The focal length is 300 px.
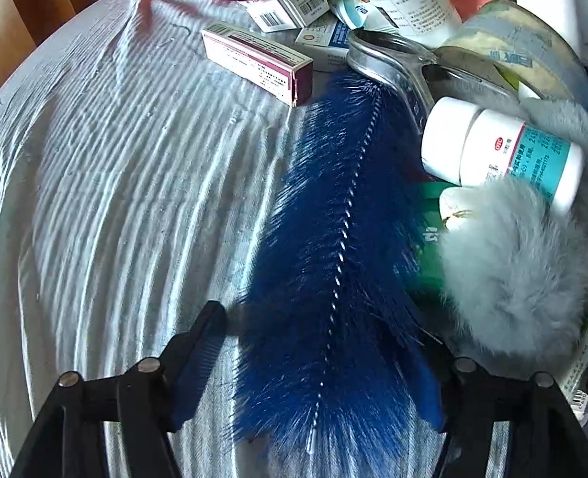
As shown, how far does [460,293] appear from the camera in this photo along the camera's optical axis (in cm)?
7.1

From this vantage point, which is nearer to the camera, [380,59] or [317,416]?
[317,416]

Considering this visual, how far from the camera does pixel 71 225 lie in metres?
0.14

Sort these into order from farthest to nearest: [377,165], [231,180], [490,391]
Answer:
1. [231,180]
2. [377,165]
3. [490,391]

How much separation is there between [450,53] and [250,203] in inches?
5.21

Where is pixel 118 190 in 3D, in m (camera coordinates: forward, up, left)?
(0.148, 0.027, 0.102)

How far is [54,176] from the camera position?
15.7 centimetres

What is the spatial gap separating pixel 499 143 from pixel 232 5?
0.30m

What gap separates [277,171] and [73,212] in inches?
5.15

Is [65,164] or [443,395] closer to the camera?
[443,395]

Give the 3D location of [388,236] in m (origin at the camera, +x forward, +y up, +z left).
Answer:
(0.105, 0.001, -0.035)

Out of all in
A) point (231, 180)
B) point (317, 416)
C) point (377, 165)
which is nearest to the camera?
point (317, 416)

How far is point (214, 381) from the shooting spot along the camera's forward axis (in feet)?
0.36

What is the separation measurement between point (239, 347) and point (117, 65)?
0.27 meters

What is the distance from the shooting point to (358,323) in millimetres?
99

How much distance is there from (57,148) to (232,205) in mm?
169

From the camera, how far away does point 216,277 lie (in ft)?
0.42

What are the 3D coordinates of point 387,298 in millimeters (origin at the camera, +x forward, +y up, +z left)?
(98, -21, -32)

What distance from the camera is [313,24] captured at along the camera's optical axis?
0.570 feet

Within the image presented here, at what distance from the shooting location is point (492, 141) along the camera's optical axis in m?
0.07

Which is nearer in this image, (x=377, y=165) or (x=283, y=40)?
(x=377, y=165)

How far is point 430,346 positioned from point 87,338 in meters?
0.15

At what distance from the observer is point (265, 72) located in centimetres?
15.7
